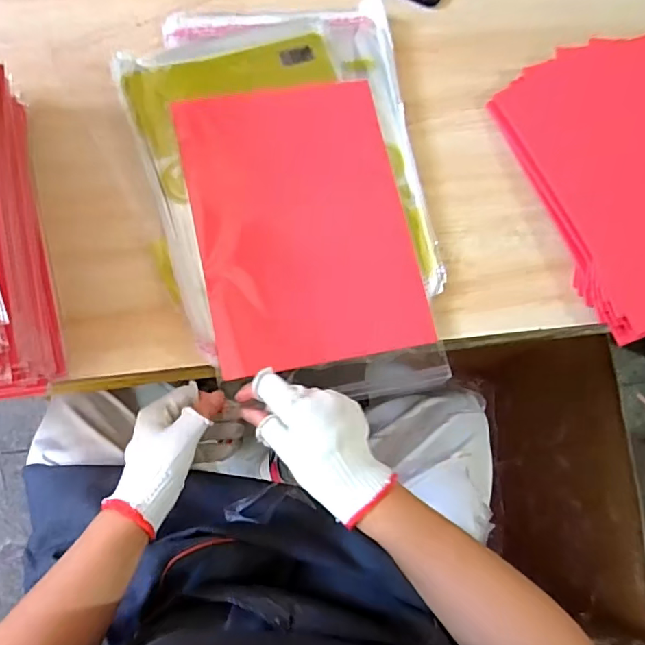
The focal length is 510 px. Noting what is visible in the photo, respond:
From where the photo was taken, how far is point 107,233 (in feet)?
1.635

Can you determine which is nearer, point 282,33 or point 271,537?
point 271,537

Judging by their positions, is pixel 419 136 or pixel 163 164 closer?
pixel 163 164

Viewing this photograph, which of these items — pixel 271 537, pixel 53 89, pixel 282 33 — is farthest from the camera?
pixel 282 33

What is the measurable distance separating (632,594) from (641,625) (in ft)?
0.153

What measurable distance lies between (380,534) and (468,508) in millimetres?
208

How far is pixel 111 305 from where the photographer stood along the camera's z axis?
1.577 ft

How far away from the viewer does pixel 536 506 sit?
1080mm

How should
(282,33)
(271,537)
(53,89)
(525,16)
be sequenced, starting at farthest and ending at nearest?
1. (525,16)
2. (282,33)
3. (53,89)
4. (271,537)

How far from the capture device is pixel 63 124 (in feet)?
1.695

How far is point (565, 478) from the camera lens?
1.027 m

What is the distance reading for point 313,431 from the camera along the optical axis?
0.396 meters

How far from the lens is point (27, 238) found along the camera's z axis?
0.447m

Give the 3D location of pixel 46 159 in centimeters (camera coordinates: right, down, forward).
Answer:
(-27.7, -15.5, 50.5)

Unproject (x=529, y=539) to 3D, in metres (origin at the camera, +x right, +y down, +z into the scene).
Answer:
(0.430, 0.470, 1.076)

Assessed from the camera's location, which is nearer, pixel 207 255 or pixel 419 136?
pixel 207 255

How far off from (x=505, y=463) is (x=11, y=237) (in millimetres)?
1098

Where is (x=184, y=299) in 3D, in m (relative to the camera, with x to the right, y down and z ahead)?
(-0.135, -0.017, 0.481)

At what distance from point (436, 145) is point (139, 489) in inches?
18.12

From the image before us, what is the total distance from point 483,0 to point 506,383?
760 mm

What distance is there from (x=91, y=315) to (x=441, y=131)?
0.412 meters

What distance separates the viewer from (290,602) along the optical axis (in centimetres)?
41.2

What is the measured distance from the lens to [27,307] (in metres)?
0.403
